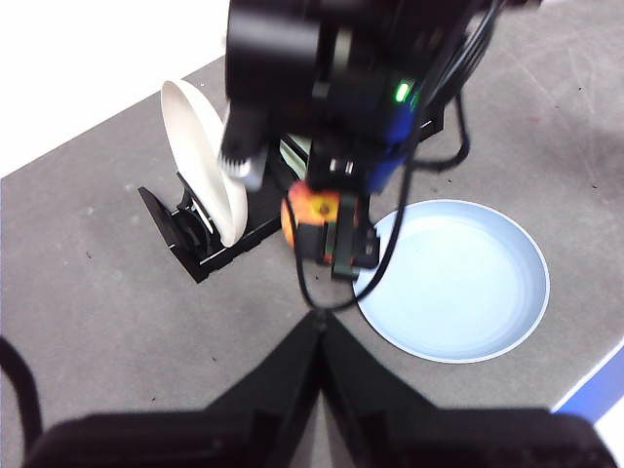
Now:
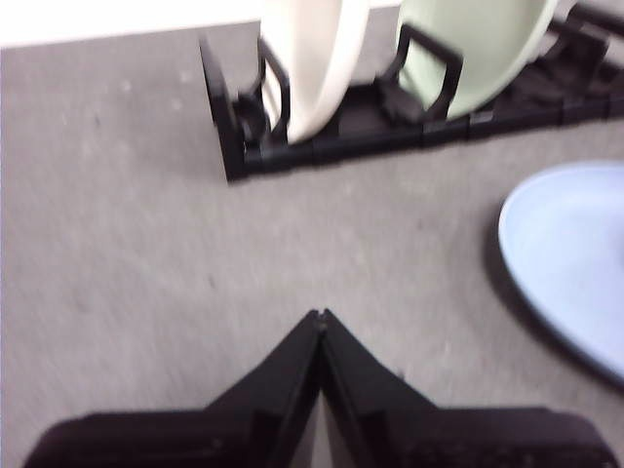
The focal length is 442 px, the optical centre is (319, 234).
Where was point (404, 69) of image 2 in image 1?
[282, 145]
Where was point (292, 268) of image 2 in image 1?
[253, 333]
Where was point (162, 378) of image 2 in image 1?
hidden
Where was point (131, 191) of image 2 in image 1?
[140, 308]
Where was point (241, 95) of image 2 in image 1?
[179, 206]
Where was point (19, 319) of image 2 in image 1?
hidden
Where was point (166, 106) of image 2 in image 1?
[128, 223]
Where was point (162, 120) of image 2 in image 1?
[131, 238]
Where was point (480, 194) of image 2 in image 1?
hidden
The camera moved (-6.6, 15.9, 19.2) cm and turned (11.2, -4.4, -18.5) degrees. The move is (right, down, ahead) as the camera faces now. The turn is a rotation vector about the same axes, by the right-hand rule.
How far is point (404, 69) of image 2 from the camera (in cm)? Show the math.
In image 1: (282, 145)
Lens distortion: small
Without the rotation = (282, 145) rotated by (-11.2, 4.4, 18.5) degrees = (332, 230)
Shift in y = 230 − 69 = 161 px
Pixels from centre = 230 − 234 = -4 px
Depth = (focal length × move down − pixels from centre × move ahead) ÷ shift = (442 × 15.9 − (-4) × 19.2) ÷ 161 = (7027.8 − (-76.8)) ÷ 161 = 7104.6 ÷ 161 = 44.1 cm
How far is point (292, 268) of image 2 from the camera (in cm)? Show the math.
In image 1: (253, 333)
Lens distortion: small
Without the rotation = (253, 333) rotated by (-11.2, 4.4, 18.5) degrees = (240, 403)
Shift in y = 403 − 268 = 135 px
Pixels from centre = 403 − 234 = 169 px
Depth = (focal length × move down − pixels from centre × move ahead) ÷ shift = (442 × 15.9 − 169 × 19.2) ÷ 135 = (7027.8 − 3244.8) ÷ 135 = 3783 ÷ 135 = 28.0 cm
